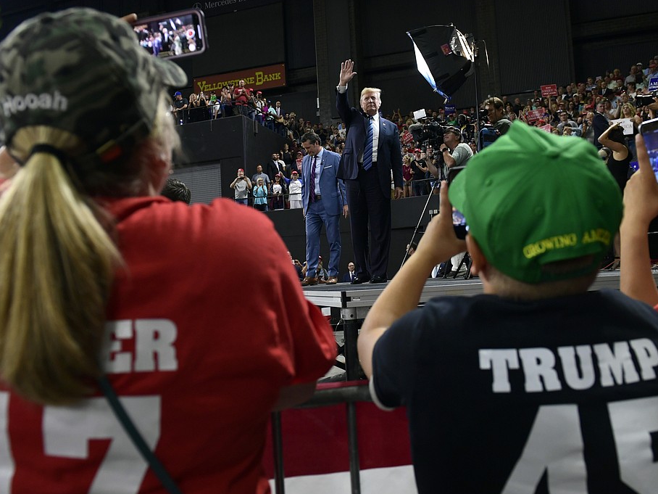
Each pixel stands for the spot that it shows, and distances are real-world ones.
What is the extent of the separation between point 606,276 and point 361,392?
284 centimetres

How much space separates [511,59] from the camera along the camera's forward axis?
18.1 m

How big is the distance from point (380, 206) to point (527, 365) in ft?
16.5

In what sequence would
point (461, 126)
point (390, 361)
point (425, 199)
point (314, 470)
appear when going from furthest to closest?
1. point (425, 199)
2. point (461, 126)
3. point (314, 470)
4. point (390, 361)

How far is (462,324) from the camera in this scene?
2.87 feet

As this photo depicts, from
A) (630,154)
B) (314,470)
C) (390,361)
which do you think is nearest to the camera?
(390,361)

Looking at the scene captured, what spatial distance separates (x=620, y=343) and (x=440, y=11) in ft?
65.3

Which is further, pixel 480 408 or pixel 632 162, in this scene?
pixel 632 162

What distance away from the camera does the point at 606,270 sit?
5445 mm

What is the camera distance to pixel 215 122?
1490cm

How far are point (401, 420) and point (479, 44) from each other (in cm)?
584

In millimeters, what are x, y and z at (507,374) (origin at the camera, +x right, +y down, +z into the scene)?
(254, 181, 848)

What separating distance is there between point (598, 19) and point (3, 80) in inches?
781

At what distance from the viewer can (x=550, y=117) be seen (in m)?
13.8

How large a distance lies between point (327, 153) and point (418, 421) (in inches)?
300

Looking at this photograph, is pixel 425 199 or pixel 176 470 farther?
pixel 425 199

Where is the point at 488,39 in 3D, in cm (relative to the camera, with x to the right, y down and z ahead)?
(484, -630, 1829)

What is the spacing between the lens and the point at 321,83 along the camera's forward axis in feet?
65.3

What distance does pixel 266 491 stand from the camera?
3.03ft

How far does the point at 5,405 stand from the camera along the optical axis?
80 centimetres

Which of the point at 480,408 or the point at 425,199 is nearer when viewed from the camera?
the point at 480,408

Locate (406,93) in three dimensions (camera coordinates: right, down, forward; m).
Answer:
(2.52, -4.93, 19.50)

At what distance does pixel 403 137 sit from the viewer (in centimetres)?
1545
